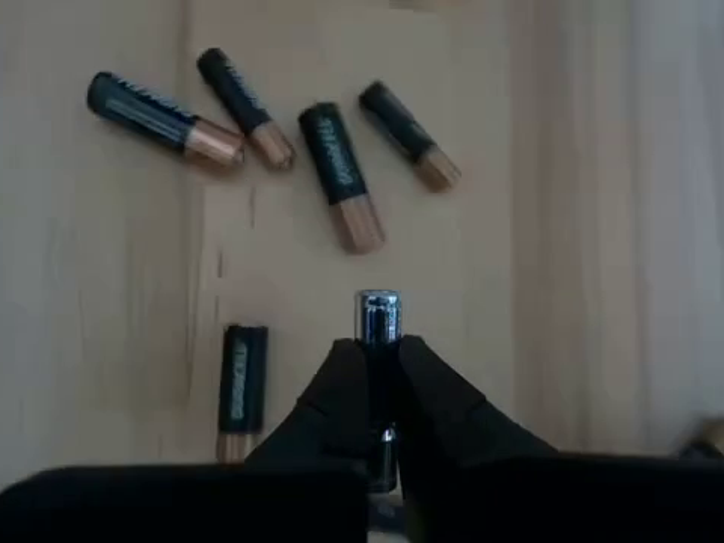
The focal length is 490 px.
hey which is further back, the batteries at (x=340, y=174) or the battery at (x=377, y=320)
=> batteries
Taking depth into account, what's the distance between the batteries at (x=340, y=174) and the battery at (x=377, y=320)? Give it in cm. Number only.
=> 6.9
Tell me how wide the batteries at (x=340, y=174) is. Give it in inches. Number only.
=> 0.5
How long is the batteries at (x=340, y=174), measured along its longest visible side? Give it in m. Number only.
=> 0.050
